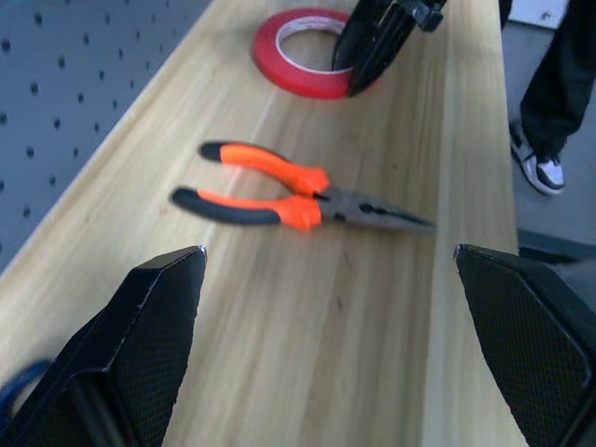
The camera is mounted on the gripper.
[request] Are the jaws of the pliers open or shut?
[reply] The jaws of the pliers look shut.
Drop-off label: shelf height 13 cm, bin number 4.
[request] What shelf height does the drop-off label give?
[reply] The label gives a shelf height of 13 cm.
[request] Distance of pixel (253, 246) from the lens? Answer in mm. Return JSON.
[reply] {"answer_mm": 220}
[request] Determine the distance from the tape at (288, 60) to pixel (291, 281). Answer in mm. Return JSON.
[reply] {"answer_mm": 195}
[request] What's the z-distance of the tape at (288, 60) from the camera? Answer in mm. Return JSON.
[reply] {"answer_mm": 303}
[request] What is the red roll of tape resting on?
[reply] The red roll of tape is resting on the wooden tabletop.
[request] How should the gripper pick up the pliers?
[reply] Grasp them across the middle near the pivot, keeping clear of the pointed tip.
